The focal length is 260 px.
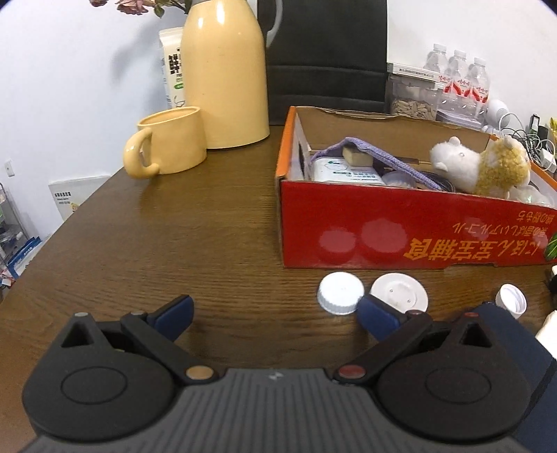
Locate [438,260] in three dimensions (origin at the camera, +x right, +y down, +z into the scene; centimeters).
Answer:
(12.1, 2.1, 16.6)

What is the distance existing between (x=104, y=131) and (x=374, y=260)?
33.12 inches

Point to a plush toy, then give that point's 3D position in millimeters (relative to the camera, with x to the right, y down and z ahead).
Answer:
(482, 167), at (238, -75, 224)

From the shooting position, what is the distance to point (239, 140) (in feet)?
1.256

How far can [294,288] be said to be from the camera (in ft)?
0.565

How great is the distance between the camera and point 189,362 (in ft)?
0.209

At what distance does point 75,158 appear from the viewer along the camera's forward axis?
70.5 cm

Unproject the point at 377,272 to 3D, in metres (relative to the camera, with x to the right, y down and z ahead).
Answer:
(0.072, 0.028, 0.176)

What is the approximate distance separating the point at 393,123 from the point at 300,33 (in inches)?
10.47

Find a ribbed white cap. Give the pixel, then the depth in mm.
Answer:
(340, 292), 154 mm

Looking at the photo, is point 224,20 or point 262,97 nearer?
point 224,20

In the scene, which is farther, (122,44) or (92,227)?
(122,44)

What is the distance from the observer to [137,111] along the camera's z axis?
604 mm

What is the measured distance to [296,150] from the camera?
221 mm

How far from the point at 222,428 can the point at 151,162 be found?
1.141ft

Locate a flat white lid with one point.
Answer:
(399,292)

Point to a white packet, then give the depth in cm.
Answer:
[345, 173], 20.8 cm

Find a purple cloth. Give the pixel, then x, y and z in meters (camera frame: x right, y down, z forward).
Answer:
(376, 153), at (0.080, -0.063, 0.192)

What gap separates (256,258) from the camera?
0.647 ft

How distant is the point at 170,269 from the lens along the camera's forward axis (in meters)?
0.190

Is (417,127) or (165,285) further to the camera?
(417,127)

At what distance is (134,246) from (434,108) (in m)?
0.560

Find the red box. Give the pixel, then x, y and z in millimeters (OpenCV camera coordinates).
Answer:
(400, 233), at (79, 1, 153)
